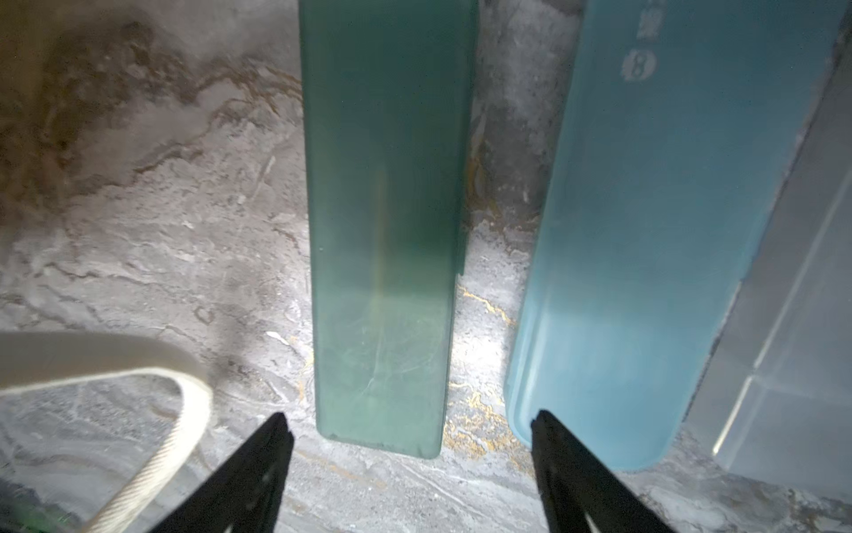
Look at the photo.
- vertical error from the tool axis to the translucent light blue plastic case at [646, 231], wrist view: Up 44 mm.
- left or right from the jaws to the translucent light blue plastic case: Right.
- the translucent light blue plastic case forward offset from the fingertips along the gripper's axis: 52 mm.
